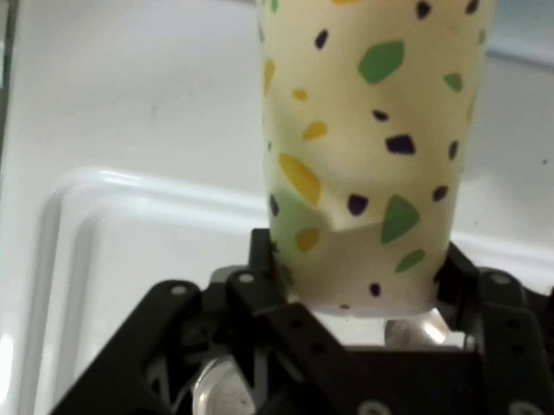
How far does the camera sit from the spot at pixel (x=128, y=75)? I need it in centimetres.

22.2 cm

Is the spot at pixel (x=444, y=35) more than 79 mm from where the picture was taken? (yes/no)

yes

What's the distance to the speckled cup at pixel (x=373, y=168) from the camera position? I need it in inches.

5.0 in

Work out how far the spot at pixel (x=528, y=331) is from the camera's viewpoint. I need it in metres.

0.094 m

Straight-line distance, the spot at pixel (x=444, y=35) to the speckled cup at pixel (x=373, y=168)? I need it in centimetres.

4.0 cm

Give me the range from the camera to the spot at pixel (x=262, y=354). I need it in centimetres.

10.0 cm

